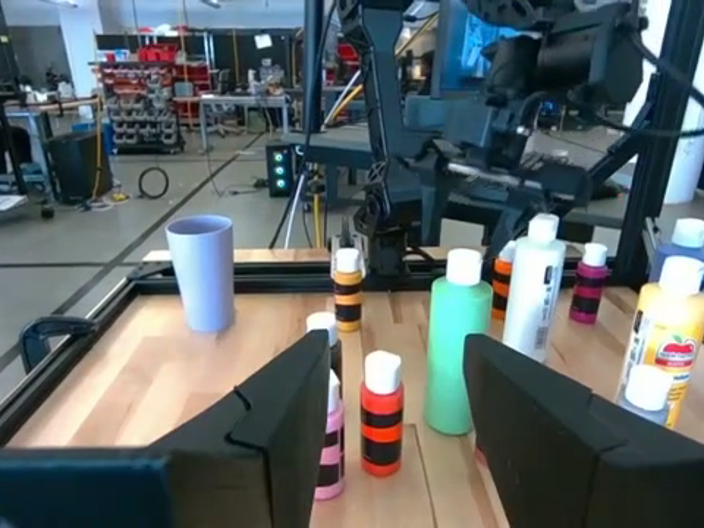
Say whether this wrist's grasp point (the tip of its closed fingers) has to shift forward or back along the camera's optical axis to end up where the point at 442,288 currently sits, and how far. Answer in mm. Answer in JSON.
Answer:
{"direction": "forward", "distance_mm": 279}

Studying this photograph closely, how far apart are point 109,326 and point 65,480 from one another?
24.73 inches

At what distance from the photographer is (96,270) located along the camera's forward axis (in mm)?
2801

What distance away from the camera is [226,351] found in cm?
54.6

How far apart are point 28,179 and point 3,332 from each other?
215.0 cm

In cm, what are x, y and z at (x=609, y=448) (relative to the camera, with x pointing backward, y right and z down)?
(-5.8, 3.2, 2.3)

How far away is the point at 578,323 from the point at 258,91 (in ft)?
16.620

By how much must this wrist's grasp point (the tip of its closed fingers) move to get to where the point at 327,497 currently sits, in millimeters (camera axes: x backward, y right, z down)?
(-246, -29, 156)

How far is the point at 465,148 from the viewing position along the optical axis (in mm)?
434

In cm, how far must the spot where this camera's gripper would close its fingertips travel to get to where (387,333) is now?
47.7

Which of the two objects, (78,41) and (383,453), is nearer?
(383,453)

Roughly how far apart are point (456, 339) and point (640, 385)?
134mm

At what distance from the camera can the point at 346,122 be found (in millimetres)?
1239

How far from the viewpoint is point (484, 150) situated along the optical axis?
42.2 cm

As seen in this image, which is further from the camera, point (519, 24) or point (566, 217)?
point (566, 217)

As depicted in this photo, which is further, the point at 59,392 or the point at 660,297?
the point at 59,392

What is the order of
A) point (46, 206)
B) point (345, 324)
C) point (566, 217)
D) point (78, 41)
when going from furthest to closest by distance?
point (78, 41), point (46, 206), point (566, 217), point (345, 324)

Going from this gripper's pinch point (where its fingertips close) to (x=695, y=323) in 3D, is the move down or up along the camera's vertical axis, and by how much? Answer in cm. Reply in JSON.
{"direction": "down", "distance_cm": 2.5}

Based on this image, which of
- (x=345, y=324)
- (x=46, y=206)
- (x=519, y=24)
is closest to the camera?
(x=519, y=24)

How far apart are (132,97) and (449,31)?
5.159 metres

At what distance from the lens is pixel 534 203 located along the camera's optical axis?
0.421 metres

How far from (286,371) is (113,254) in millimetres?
3318

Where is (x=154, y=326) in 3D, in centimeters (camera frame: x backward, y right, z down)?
(-59.5, -24.8, 7.8)

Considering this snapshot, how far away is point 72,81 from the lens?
15.955 feet

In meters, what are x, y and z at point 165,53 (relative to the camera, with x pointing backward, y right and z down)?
(-5.016, -1.976, -2.222)

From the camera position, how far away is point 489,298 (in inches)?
15.18

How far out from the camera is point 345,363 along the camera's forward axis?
52.4 cm
